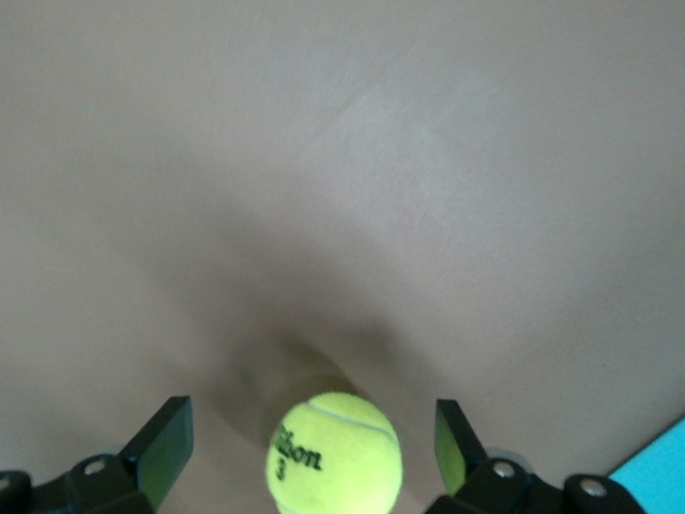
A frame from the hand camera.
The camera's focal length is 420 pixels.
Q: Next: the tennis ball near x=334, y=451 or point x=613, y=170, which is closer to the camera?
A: the tennis ball near x=334, y=451
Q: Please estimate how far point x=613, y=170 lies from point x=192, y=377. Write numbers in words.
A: twenty-six centimetres
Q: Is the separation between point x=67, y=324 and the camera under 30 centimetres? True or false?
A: true
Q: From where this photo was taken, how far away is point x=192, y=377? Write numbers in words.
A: twenty-three centimetres
